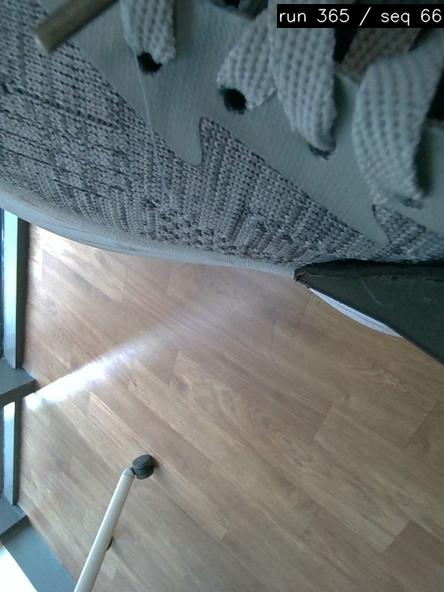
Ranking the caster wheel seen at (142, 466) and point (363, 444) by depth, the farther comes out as the caster wheel seen at (142, 466).
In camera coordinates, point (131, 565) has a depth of 121.7 centimeters.
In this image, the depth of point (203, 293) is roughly 71.9 centimeters.
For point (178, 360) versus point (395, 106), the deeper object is point (178, 360).
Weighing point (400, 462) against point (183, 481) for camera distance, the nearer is point (400, 462).
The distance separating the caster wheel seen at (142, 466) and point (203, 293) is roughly 55.5 centimeters.
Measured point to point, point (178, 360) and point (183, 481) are 34.9 centimeters apart.
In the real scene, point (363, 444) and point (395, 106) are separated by 65.7 centimeters, point to point.
